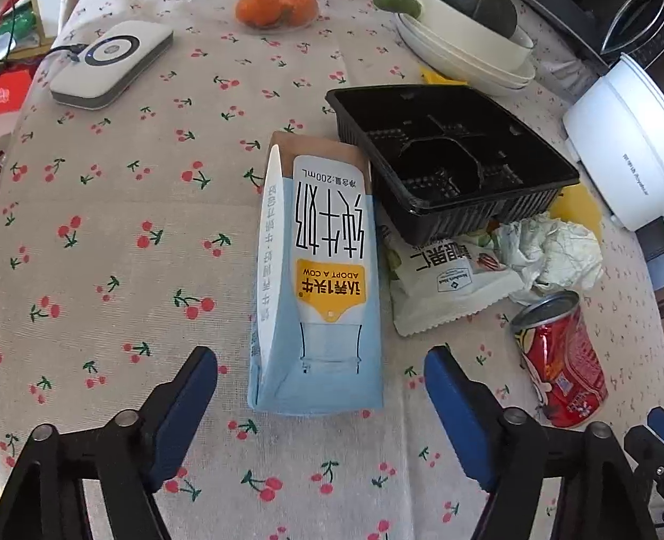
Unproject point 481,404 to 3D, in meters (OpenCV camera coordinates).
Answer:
(0.040, 0.036, 0.075)

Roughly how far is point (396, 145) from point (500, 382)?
0.508 feet

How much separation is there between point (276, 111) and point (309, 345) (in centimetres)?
15.3

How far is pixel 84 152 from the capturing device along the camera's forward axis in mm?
138

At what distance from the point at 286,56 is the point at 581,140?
15.78 inches

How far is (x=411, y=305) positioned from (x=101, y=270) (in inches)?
6.09

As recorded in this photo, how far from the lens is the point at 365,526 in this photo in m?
0.12

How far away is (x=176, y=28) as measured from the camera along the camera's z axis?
0.19 m

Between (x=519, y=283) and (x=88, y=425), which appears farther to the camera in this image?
(x=519, y=283)

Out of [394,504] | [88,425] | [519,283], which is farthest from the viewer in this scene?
[519,283]

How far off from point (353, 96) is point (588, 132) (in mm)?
378

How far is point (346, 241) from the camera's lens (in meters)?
0.13

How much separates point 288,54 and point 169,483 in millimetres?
291

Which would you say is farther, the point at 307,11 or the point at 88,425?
the point at 307,11

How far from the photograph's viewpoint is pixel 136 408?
4.40 inches

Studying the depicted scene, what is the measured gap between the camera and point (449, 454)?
0.491 feet

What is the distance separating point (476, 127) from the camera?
6.83 inches

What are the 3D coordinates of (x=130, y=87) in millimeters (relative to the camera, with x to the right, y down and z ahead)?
(-134, -121, 162)

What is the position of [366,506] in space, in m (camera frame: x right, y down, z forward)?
(0.017, 0.114, 0.127)

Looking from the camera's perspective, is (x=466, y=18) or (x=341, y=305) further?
(x=466, y=18)

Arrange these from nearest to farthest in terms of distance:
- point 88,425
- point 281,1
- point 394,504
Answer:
point 88,425, point 394,504, point 281,1

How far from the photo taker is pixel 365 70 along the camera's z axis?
24.2cm

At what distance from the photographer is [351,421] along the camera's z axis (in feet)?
0.46
